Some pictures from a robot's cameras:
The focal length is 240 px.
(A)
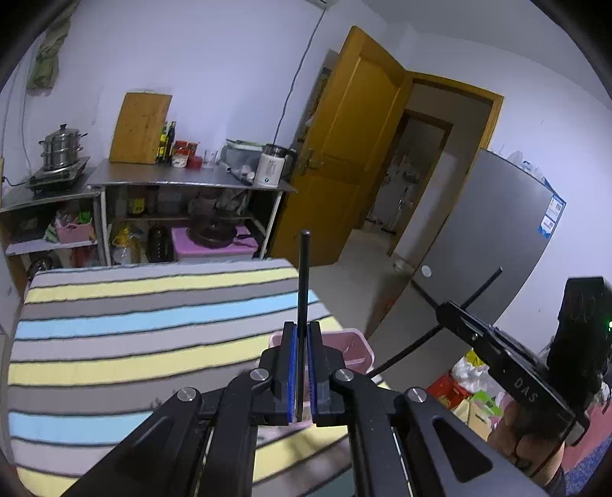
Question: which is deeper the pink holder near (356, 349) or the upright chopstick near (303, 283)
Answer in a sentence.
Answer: The pink holder lies farther out.

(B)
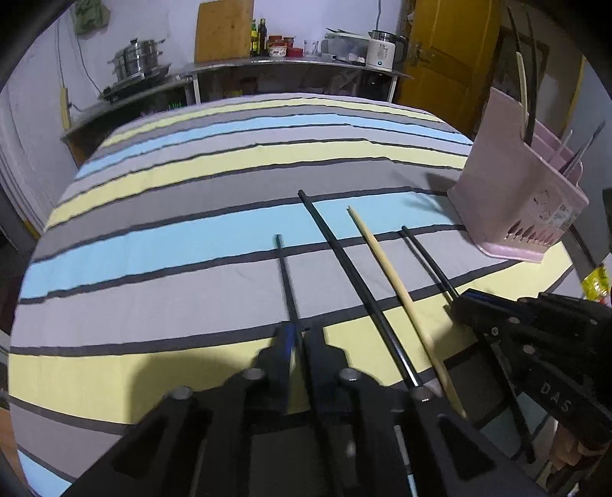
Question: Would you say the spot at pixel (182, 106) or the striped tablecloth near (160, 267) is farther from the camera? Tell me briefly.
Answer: The spot at pixel (182, 106), by depth.

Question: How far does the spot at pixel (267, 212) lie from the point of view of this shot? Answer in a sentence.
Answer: That's 0.18 meters.

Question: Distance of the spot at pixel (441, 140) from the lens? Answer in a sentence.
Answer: Its depth is about 0.33 meters.

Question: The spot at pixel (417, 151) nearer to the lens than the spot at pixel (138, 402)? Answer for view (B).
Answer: nope

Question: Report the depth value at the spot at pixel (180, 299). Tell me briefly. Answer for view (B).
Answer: Close to 0.13 meters.

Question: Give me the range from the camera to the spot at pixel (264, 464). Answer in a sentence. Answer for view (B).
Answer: I'd say 0.09 meters.

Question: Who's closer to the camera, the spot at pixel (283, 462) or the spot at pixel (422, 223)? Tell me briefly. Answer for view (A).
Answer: Looks like the spot at pixel (283, 462).

